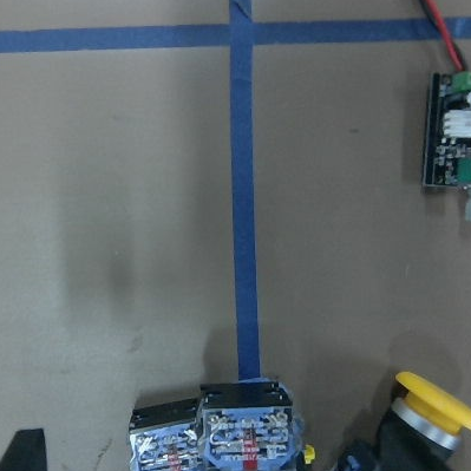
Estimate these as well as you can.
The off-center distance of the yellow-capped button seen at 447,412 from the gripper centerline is 101 mm to the right.
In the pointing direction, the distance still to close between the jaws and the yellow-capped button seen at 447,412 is 60 mm.
